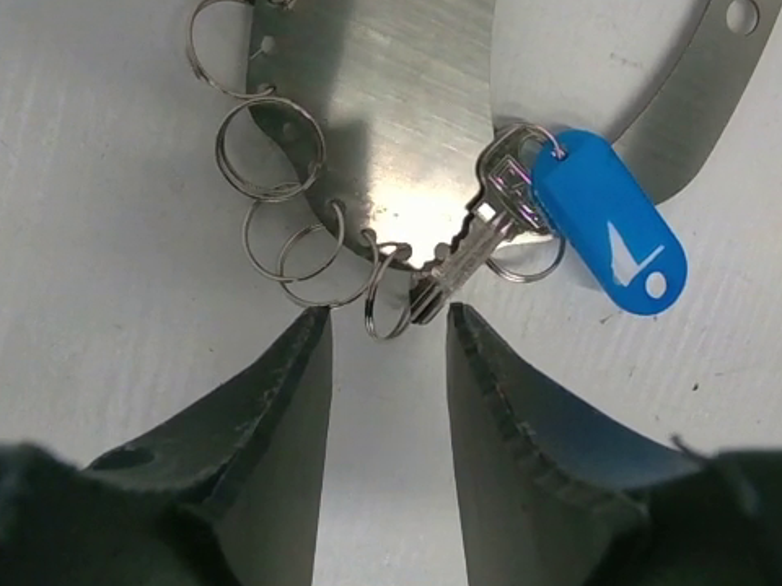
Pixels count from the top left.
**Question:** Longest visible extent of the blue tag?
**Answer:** 4 cm

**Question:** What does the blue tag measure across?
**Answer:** 2 cm

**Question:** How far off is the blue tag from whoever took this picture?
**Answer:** 16 cm

